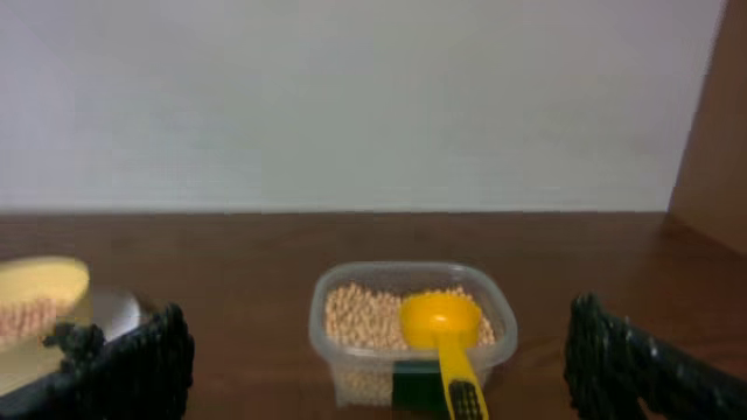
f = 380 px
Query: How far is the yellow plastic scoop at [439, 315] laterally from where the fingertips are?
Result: right: 5.5 centimetres
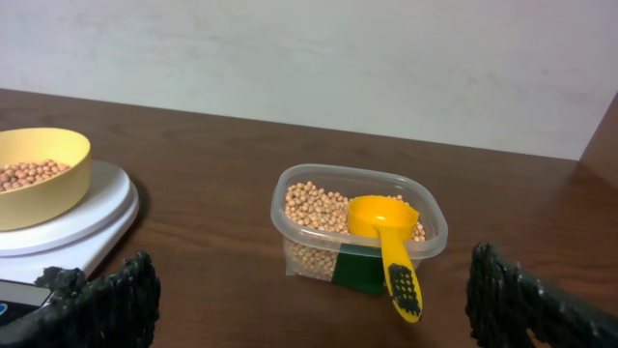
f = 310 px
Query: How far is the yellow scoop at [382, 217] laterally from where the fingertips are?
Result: right: 7.1 centimetres
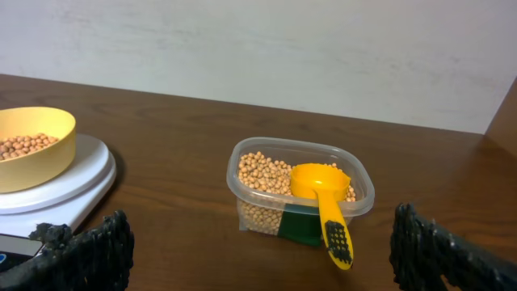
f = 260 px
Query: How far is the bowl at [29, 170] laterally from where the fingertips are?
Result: left: 21.7 centimetres
